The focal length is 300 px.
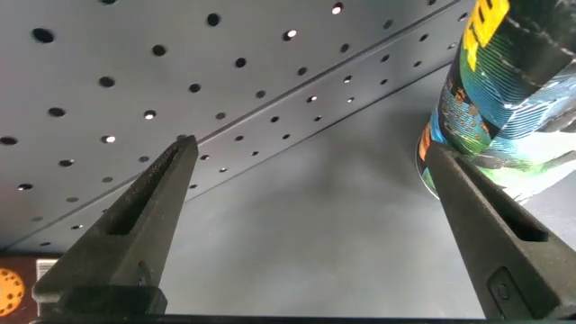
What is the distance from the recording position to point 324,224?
0.641 feet

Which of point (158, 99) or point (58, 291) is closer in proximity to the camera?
point (58, 291)

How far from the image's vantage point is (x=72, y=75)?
4.33 inches

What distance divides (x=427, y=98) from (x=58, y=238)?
27.2 centimetres

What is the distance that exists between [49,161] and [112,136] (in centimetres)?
3.2

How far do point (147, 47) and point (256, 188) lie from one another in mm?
125

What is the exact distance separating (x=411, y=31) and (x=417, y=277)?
0.140 meters

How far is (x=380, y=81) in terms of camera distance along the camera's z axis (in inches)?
7.61

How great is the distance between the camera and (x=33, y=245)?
0.190m

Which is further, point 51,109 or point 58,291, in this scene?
point 51,109

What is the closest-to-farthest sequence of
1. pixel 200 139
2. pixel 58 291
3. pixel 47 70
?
pixel 58 291, pixel 47 70, pixel 200 139

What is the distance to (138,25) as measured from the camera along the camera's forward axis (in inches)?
4.12

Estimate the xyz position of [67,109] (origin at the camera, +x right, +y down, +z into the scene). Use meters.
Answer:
(-0.092, -0.024, 0.121)

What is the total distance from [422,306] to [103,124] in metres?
0.189

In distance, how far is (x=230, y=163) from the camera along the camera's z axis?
0.204m

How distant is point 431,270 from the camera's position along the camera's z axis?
0.168m

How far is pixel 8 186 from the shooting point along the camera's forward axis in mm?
142

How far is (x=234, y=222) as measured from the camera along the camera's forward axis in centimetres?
21.1

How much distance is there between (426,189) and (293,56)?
0.117m

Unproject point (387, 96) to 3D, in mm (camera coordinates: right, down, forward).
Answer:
(72, -51, 213)

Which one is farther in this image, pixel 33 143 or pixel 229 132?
pixel 229 132

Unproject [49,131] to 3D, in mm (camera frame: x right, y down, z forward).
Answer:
(-104, -16, 127)

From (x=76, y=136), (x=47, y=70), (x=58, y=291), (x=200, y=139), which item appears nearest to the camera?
(x=58, y=291)
